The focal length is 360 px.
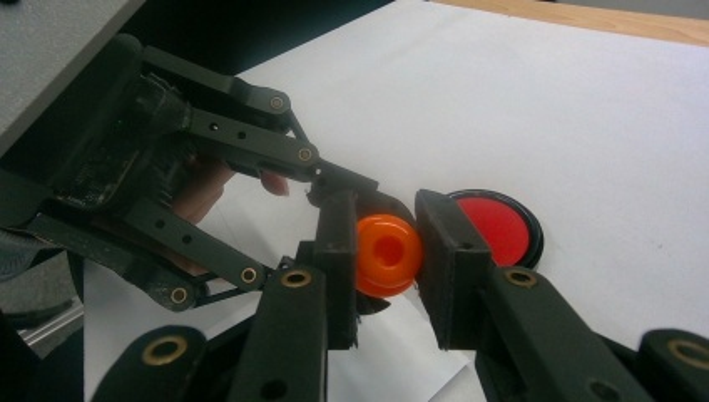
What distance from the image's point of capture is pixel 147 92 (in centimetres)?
11.4

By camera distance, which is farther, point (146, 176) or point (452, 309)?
point (146, 176)

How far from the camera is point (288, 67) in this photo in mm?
456

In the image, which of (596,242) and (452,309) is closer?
(452,309)

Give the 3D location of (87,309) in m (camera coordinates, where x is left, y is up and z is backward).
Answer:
(0.179, -0.073, -0.243)

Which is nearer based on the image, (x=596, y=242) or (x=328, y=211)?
(x=328, y=211)

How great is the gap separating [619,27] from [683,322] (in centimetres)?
35.0

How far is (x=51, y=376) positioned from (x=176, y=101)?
0.922 feet

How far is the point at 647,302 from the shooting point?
16.6 centimetres

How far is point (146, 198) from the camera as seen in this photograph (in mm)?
118

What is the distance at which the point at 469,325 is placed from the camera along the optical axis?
0.248 feet

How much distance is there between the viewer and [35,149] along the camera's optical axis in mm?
91

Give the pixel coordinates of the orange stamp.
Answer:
[385, 253]

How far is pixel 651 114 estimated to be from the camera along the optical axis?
252mm

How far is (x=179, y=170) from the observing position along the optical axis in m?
0.137

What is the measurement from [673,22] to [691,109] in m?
0.191

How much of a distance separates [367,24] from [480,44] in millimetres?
180

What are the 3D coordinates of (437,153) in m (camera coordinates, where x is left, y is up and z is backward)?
(-0.063, 0.036, -0.277)
